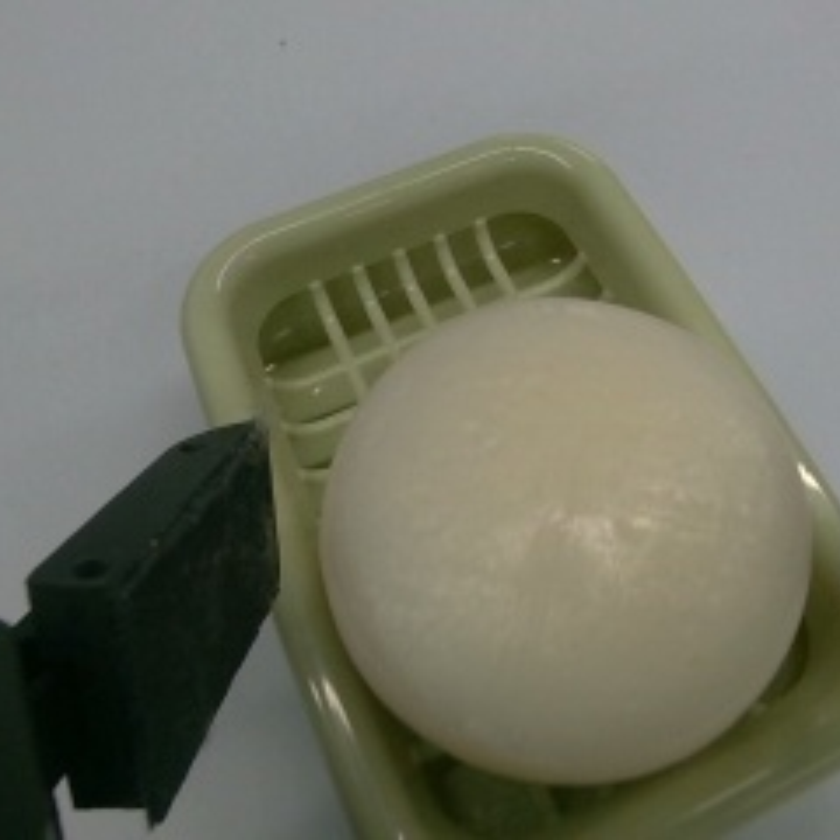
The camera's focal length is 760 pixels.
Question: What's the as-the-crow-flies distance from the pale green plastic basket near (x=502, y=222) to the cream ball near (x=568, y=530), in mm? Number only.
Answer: 78

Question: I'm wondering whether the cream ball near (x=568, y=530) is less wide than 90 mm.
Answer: Yes.

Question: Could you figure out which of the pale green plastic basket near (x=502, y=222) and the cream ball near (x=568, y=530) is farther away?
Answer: pale green plastic basket

